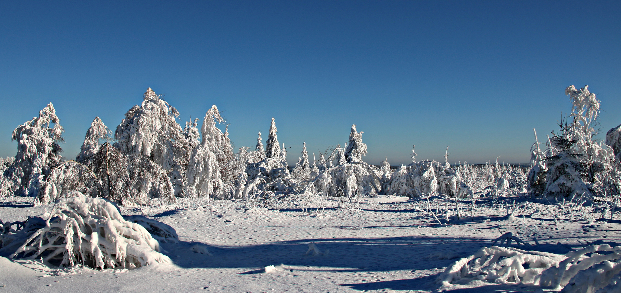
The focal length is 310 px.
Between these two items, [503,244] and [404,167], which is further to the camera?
[404,167]

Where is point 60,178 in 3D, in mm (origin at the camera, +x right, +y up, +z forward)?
(-8598, -1113, 10570)

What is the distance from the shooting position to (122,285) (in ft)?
11.2

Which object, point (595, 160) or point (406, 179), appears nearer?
point (595, 160)

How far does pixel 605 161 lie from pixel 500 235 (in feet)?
46.0

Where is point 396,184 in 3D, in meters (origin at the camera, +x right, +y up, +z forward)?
(6.14, -2.68, 21.83)

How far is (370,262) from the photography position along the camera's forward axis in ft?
14.3

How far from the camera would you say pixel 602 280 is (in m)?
2.02

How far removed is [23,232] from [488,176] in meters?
72.7

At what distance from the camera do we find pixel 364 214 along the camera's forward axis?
10133 mm

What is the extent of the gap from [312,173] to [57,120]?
15161mm

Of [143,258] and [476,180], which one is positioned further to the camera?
[476,180]

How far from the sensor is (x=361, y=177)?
17531mm

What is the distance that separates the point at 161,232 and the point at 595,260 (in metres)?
5.69

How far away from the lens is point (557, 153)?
13289 millimetres

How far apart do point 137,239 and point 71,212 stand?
0.92m

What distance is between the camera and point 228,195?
18250 millimetres

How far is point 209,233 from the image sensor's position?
7.21 metres

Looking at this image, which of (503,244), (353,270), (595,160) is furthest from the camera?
(595,160)

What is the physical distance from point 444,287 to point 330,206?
939cm

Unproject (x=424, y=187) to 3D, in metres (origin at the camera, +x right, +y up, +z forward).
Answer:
(7.08, -2.55, 19.12)

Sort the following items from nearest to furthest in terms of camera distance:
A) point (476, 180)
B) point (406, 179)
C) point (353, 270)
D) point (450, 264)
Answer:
point (450, 264), point (353, 270), point (406, 179), point (476, 180)

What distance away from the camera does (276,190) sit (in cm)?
1720
